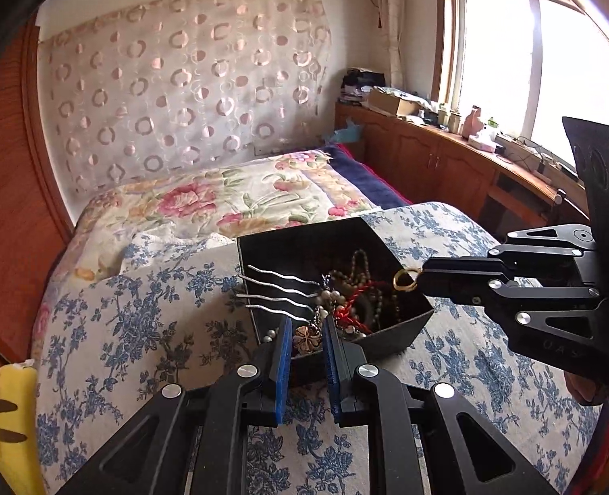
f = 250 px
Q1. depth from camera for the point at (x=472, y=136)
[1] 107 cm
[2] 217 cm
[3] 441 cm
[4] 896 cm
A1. 1

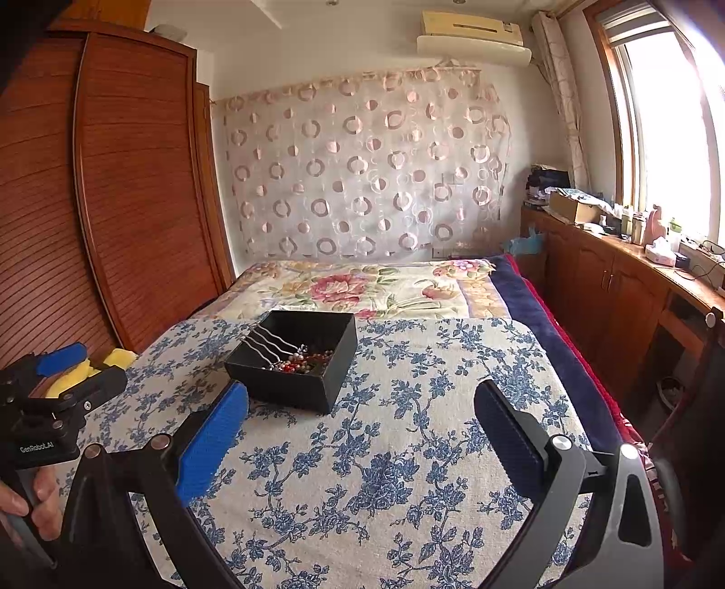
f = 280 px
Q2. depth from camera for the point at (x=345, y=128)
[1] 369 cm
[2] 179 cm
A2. 2

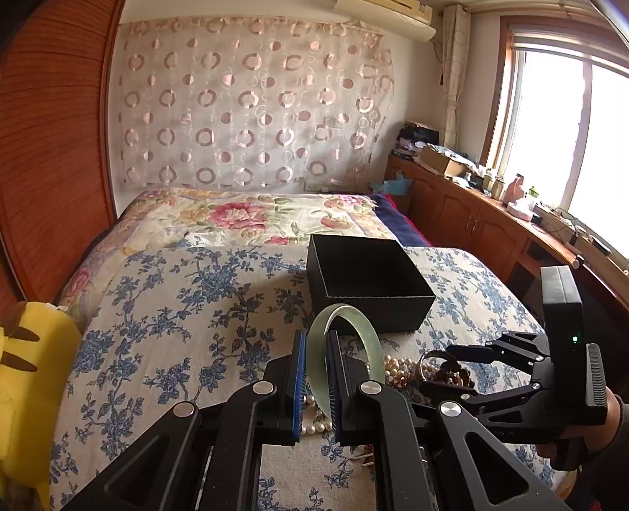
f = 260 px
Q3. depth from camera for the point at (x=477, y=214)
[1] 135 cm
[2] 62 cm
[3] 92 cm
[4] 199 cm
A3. 1

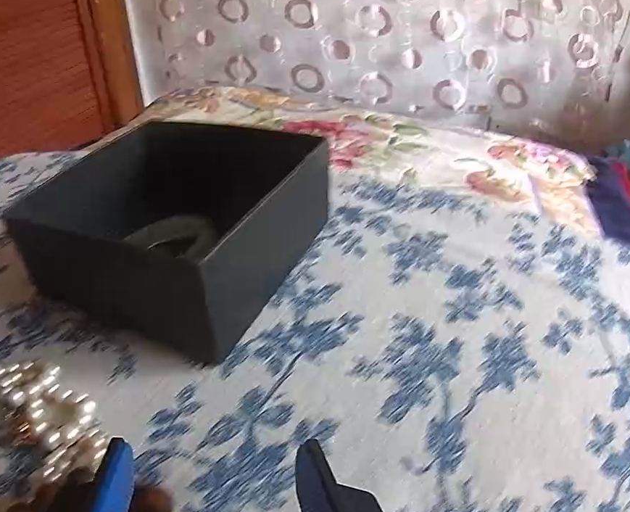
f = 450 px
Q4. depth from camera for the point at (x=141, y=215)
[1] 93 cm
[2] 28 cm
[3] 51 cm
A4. 2

